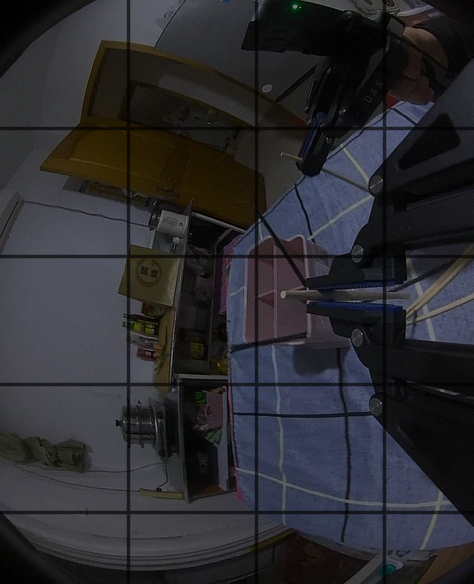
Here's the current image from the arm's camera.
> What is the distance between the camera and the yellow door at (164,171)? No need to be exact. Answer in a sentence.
Relative to the camera, the yellow door at (164,171) sits at a depth of 5 feet.
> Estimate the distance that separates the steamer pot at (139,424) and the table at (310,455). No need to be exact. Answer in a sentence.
Going straight from the steamer pot at (139,424) to the table at (310,455) covers 3 feet.
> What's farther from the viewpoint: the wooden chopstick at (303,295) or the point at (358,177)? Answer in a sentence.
Of the two, the wooden chopstick at (303,295) and the point at (358,177), the farther is the point at (358,177).
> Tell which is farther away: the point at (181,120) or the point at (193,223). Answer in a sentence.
Of the point at (181,120) and the point at (193,223), the one with the larger depth is the point at (181,120).
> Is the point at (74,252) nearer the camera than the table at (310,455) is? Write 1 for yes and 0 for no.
0
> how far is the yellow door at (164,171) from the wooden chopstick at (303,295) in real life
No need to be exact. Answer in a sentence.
The distance from the wooden chopstick at (303,295) to the yellow door at (164,171) is 6 feet.
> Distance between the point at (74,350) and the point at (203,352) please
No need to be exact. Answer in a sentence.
A string stretched from the point at (74,350) to the point at (203,352) would measure 3 feet.
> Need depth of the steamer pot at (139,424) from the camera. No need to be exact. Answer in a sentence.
Measured from the camera, the steamer pot at (139,424) is 3 feet away.
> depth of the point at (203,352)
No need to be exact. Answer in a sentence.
The depth of the point at (203,352) is 5 feet.
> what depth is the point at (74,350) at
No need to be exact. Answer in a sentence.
The distance between the lens and the point at (74,350) is 4 feet.
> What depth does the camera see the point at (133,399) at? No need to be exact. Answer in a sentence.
From the lens, the point at (133,399) is about 4 feet away.
